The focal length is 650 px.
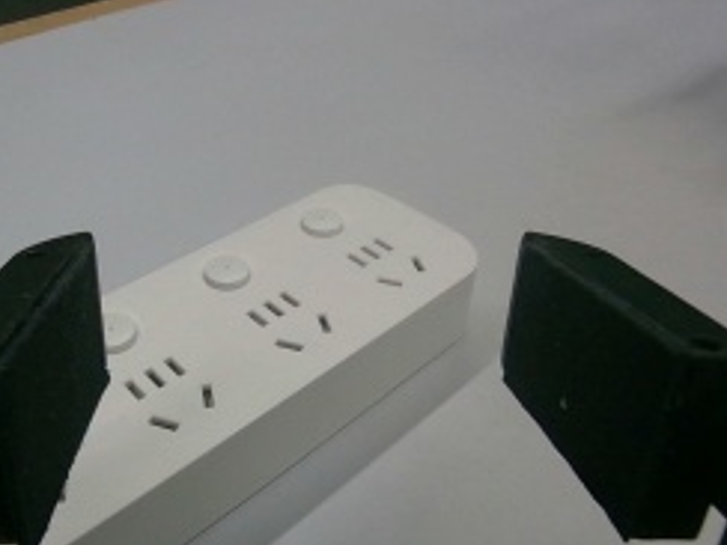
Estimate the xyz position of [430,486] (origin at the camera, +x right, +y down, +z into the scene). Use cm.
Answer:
(1.9, 6.1, 18.7)

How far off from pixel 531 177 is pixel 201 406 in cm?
22.4

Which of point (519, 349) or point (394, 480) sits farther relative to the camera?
point (394, 480)

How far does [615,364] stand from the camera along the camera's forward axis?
8.7cm

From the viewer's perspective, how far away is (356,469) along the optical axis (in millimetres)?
189

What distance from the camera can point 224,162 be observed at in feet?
1.07

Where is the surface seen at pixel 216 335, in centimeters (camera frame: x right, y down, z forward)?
(-4.3, 1.8, 18.4)

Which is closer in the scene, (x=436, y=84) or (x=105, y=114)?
(x=105, y=114)

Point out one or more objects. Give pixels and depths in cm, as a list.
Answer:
- strip (254, 352): 17.9 cm

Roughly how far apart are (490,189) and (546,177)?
0.104 feet

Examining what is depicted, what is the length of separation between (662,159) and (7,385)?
0.35m

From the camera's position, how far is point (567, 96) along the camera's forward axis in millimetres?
412

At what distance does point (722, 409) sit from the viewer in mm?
80

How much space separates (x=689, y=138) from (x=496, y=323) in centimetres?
20.0

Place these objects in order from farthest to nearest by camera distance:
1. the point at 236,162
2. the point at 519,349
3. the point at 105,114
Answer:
the point at 105,114, the point at 236,162, the point at 519,349

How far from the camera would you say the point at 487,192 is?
0.32 metres

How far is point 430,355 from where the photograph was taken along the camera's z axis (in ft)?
0.73

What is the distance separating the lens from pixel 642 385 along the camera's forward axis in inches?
3.25
